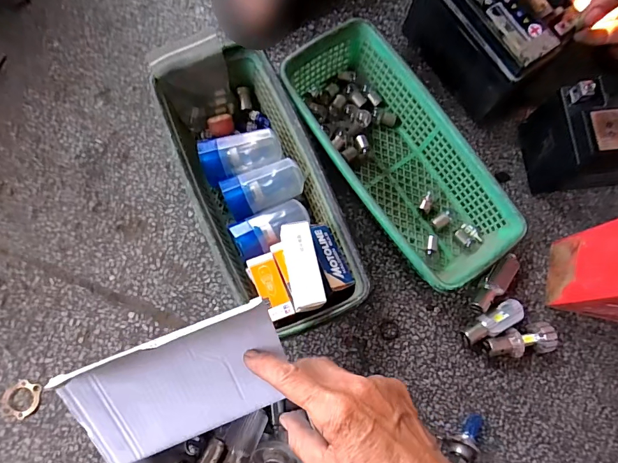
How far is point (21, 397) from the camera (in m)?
0.39
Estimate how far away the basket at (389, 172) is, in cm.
42.7
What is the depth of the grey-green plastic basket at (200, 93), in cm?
40.3
